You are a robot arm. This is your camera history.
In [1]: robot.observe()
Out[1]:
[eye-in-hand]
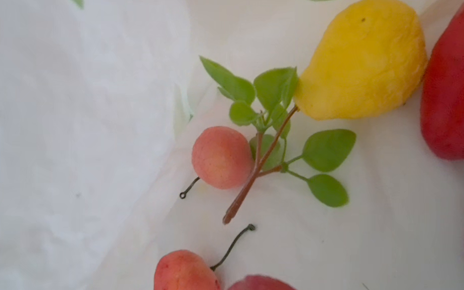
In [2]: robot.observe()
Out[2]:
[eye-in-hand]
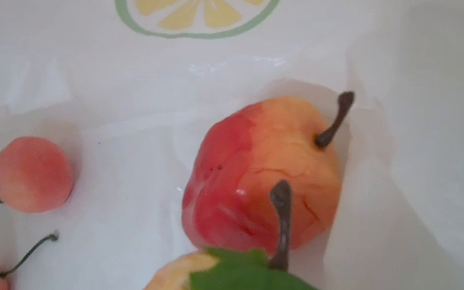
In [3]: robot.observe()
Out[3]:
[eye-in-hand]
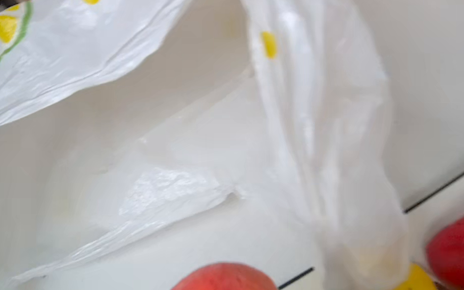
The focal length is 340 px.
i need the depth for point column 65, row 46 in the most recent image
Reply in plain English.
It's about 207 millimetres away.
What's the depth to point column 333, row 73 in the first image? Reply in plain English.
Maybe 172 millimetres.
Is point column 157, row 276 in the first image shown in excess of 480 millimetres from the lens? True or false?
False
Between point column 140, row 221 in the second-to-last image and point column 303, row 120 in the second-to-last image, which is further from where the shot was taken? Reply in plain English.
Point column 140, row 221 in the second-to-last image.
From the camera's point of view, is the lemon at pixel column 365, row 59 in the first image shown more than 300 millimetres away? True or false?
False
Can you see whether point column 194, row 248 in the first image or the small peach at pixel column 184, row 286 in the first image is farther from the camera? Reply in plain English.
Point column 194, row 248 in the first image sits farther back.
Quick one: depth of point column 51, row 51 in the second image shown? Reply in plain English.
Roughly 247 millimetres.
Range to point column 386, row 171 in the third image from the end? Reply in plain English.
Point column 386, row 171 in the third image from the end sits about 178 millimetres away.
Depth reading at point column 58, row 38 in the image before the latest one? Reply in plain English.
Roughly 249 millimetres.
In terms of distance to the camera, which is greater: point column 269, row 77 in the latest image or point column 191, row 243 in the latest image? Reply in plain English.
Point column 191, row 243 in the latest image is farther.
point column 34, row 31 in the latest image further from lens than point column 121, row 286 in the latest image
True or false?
False
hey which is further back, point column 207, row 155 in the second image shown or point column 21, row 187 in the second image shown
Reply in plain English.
Point column 21, row 187 in the second image shown is farther.
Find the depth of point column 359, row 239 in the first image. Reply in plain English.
Roughly 173 millimetres.
